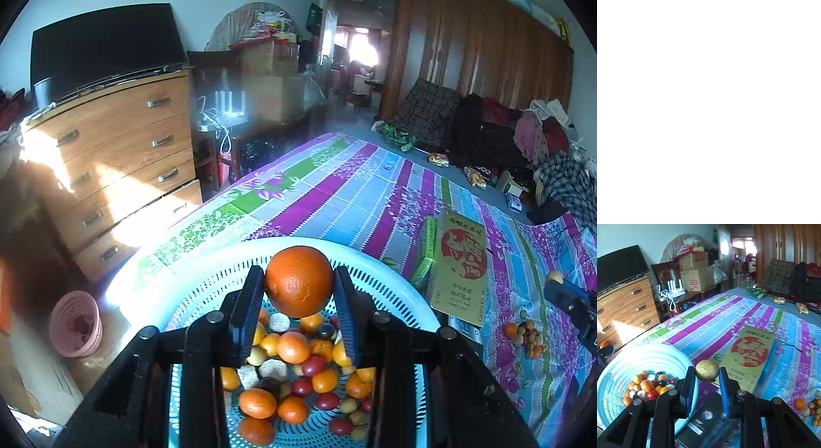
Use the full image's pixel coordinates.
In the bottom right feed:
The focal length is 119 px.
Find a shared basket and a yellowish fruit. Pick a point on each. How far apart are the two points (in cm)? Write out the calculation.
Shared basket: at (617, 364), depth ≈ 33.5 cm
Yellowish fruit: at (707, 370), depth ≈ 11.0 cm
Gap in the image plane ≈ 33.5 cm
Depth gap = 33.5 − 11.0 = 22.5 cm
Distance = √(gap in the image plane² + depth gap²) = √(33.5² + 22.5²) = 40.4 cm
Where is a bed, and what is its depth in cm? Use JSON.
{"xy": [803, 366], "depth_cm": 39.9}
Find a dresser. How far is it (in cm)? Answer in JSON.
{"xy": [623, 304], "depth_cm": 88.1}
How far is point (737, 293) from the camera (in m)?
1.124
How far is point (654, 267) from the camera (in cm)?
126.0
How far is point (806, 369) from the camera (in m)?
0.381
